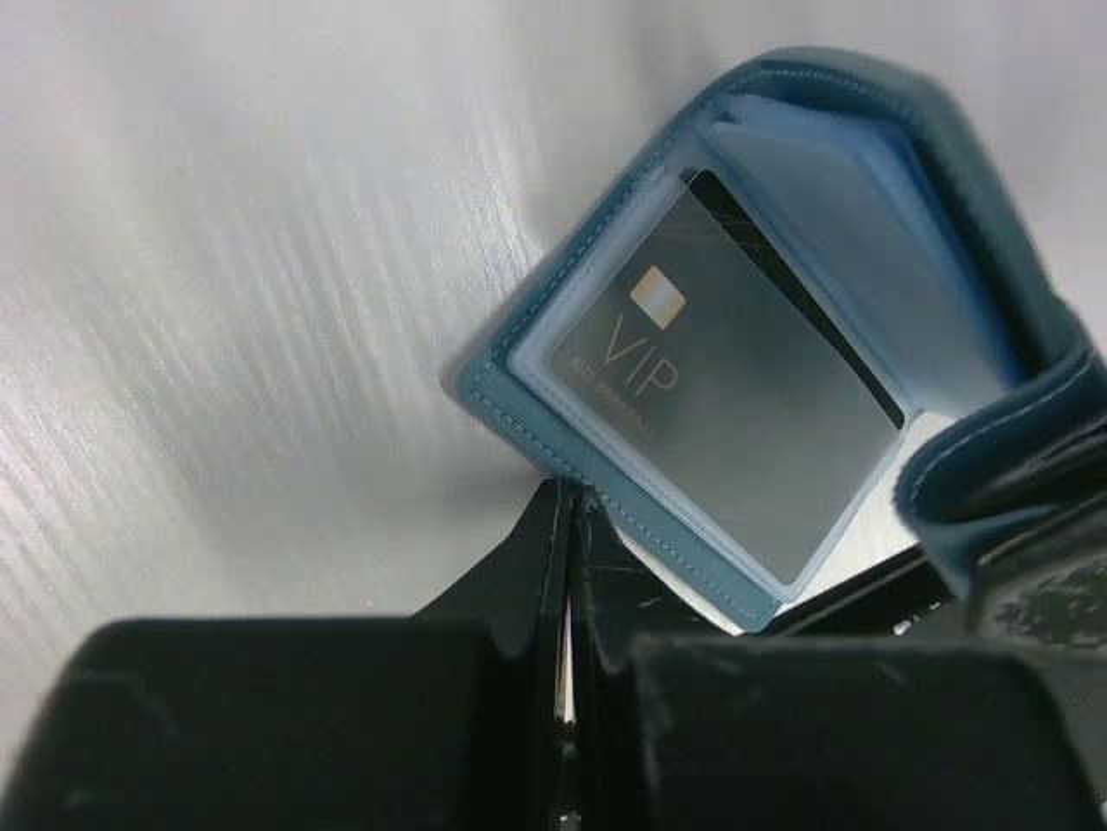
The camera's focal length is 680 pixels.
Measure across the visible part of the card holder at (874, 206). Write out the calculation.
Actual size ~ 9.2 cm
Opposite edges: (620, 180), (1030, 516)
Size in the image = sqrt((1030 - 620)**2 + (516 - 180)**2) = 530 px
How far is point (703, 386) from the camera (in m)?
0.144
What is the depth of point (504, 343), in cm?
13.7
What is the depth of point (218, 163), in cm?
11.6
